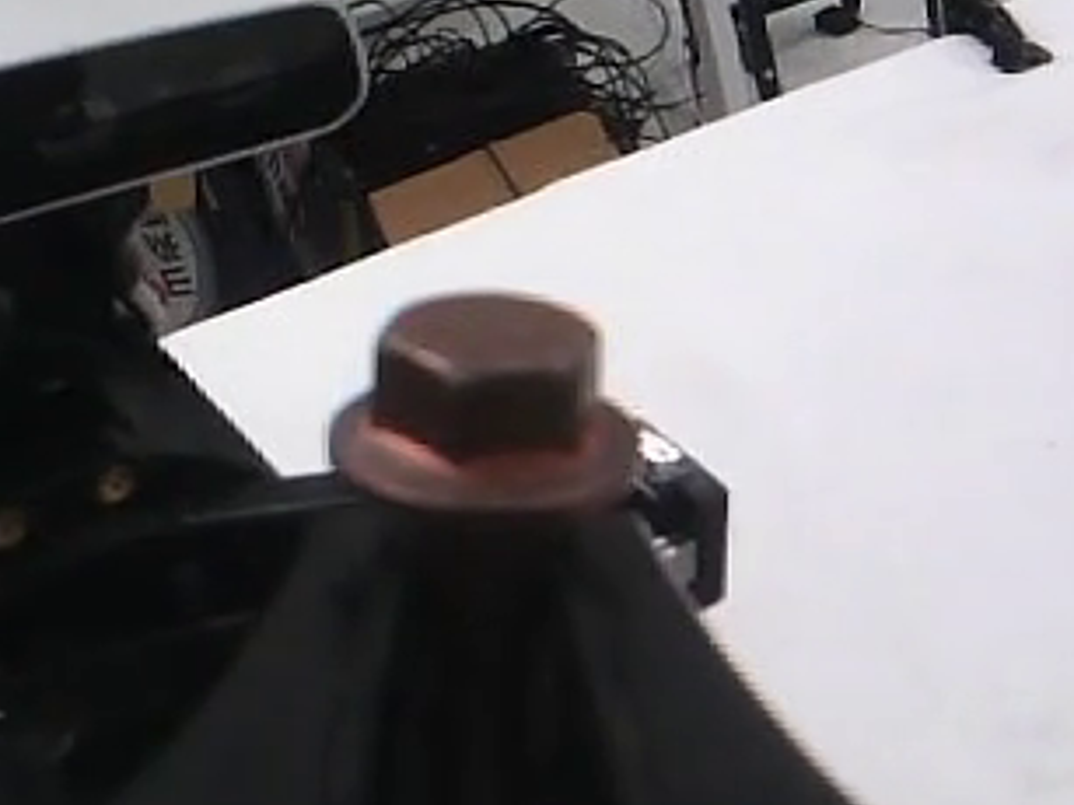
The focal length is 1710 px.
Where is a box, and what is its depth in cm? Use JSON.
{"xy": [502, 162], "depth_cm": 201.3}
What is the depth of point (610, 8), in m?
2.669
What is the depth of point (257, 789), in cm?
8.1
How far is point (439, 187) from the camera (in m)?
1.997
